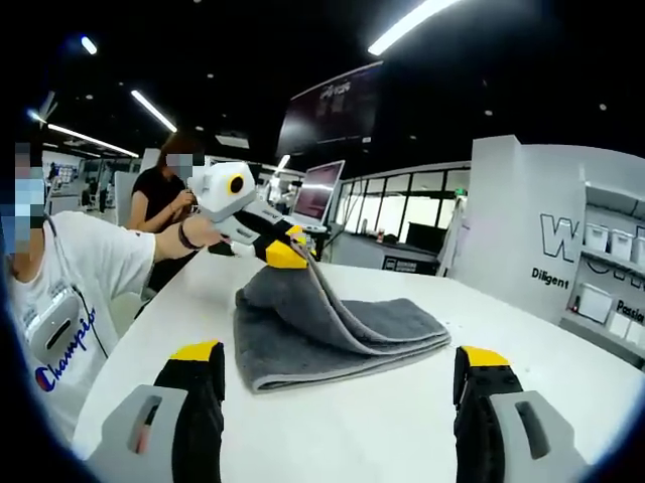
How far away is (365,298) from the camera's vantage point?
517 millimetres

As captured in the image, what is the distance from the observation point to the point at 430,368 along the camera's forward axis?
9.94 inches

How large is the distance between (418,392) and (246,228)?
301mm

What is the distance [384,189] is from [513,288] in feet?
14.276

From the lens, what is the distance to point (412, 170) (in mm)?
4552

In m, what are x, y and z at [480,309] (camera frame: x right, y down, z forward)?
(0.493, 0.198, 0.579)

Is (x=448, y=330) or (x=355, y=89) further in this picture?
(x=355, y=89)

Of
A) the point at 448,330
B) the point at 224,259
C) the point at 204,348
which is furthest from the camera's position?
the point at 224,259

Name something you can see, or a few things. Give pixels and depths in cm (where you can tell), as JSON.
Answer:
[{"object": "white shirt", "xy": [104, 264]}, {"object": "monitor", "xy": [317, 191], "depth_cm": 80.5}, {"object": "grey towel", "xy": [343, 337], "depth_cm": 25.0}, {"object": "white table", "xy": [402, 428], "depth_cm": 14.6}]

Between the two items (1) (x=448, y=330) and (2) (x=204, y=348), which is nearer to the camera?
(2) (x=204, y=348)

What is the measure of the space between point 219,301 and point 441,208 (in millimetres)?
4218

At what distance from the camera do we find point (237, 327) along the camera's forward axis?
265 millimetres

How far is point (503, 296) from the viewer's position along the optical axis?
1927mm

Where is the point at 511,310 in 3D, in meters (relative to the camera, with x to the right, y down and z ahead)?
(0.718, 0.241, 0.617)

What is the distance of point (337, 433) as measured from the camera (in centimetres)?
13.6

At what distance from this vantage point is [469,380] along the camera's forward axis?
0.069m

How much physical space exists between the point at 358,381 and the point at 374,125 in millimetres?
648

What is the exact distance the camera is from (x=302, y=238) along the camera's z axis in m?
0.269
